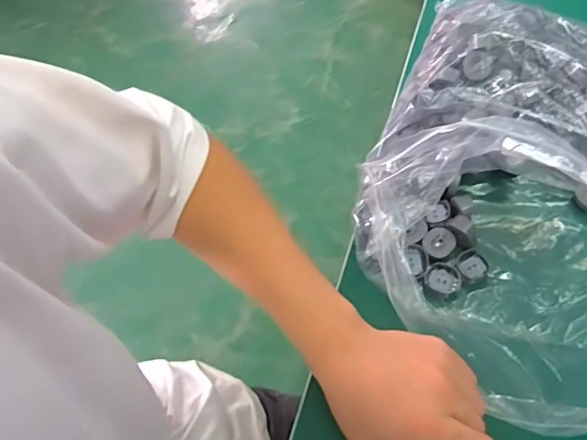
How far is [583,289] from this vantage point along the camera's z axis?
1.254ft

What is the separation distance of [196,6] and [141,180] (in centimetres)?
152.1

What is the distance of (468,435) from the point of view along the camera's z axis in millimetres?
296

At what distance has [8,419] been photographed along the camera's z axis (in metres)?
0.224

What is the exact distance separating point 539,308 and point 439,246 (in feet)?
0.298

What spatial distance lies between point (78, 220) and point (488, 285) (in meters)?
0.308

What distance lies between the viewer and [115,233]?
34.0cm

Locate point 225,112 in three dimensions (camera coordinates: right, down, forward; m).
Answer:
(-0.193, -0.315, 1.415)

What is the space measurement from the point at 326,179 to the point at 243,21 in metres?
0.661

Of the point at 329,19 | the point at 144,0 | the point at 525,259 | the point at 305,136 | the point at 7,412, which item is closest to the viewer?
the point at 7,412

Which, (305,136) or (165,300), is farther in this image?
(305,136)

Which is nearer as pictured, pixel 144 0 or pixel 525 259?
pixel 525 259

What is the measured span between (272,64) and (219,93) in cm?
18.7

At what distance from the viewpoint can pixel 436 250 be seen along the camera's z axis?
1.325 feet

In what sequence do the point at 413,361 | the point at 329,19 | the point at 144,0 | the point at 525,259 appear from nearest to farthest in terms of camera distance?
the point at 413,361 → the point at 525,259 → the point at 329,19 → the point at 144,0

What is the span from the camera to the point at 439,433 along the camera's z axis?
0.976 feet

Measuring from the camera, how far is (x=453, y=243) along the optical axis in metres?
0.408

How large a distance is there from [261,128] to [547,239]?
3.393 ft

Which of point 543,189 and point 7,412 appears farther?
point 543,189

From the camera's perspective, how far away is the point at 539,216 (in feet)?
1.388

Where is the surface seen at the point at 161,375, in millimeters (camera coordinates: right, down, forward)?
(-126, 149, 504)

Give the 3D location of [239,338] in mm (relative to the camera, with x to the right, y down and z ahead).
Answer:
(-114, 253, 1105)

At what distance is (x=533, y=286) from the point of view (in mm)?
391
